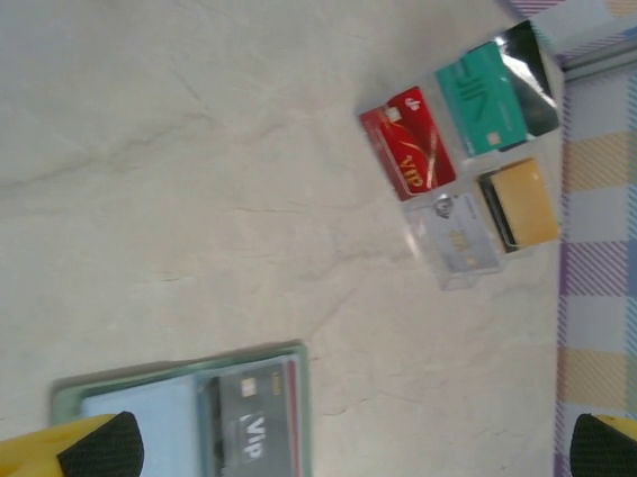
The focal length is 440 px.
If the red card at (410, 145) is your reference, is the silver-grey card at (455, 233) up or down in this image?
Down
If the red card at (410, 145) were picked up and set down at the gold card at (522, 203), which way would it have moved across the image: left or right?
Right
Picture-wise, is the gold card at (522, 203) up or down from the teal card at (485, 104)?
Down
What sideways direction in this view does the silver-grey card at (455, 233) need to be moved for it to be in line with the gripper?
Left
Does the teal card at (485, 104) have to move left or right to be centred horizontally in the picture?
Left
